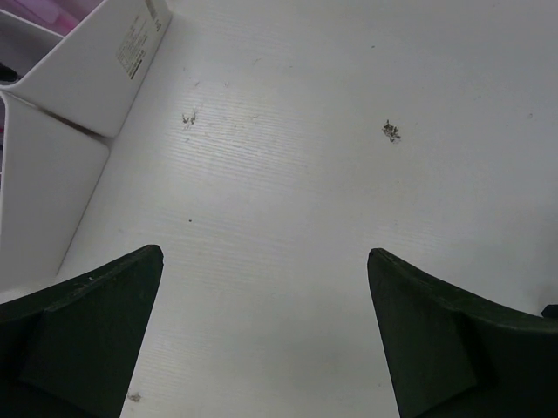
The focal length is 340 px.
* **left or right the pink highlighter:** Left
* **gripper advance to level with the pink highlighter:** 211 mm
